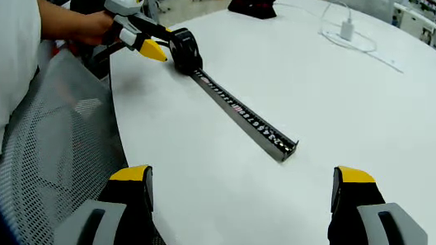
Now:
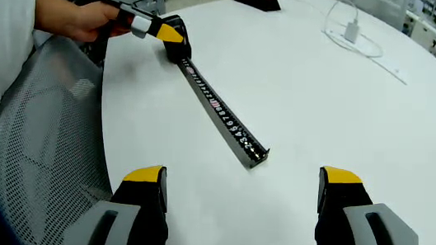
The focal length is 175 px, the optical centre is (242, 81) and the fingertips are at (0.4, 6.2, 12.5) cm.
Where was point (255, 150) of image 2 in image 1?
[285, 144]
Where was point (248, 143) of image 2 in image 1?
[277, 139]
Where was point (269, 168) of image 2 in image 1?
[298, 159]
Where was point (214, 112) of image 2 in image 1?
[239, 116]
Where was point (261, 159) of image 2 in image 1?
[291, 151]
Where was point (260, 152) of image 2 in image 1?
[289, 145]
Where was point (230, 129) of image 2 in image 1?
[258, 129]
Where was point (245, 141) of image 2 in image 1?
[273, 138]
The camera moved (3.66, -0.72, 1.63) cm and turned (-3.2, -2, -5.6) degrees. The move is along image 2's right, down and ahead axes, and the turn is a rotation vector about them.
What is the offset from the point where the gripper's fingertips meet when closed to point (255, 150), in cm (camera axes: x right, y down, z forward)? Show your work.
Same point in image 1: (285, 144)
Lens distortion: small
With the camera's turn undone = (285, 144) rotated by (3.2, 2, 5.6) degrees = (285, 138)
Disparity in x = 285 - 255 = 30 px
Pixels from centre = 285 - 242 = 43 px
Depth = (focal length * move right - pixels from centre * move ahead) / disparity = (175 * 3.66 - 43 * 1.63) / 30 = (640.5 - 70.09) / 30 = 570.41 / 30 = 19.0 cm
Right of the camera ~ 1.5 cm
Down from the camera ~ 8.0 cm
From the fingertips = (right, down, depth) - fingertips = (1.5, 8.0, 19.0) - (0.4, 6.2, 12.5) = (1.1, 1.8, 6.5) cm
Is that point where the fingertips would close? no
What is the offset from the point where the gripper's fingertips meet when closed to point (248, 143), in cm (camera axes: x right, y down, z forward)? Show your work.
Same point in image 1: (277, 139)
Lens distortion: too large to triangulate
Depth ~ 19.3 cm
Right of the camera ~ 0.7 cm
Down from the camera ~ 7.2 cm
From the fingertips = (right, down, depth) - fingertips = (0.7, 7.2, 19.3) - (0.4, 6.2, 12.5) = (0.3, 1.0, 6.8) cm
Is that point where the fingertips would close? no
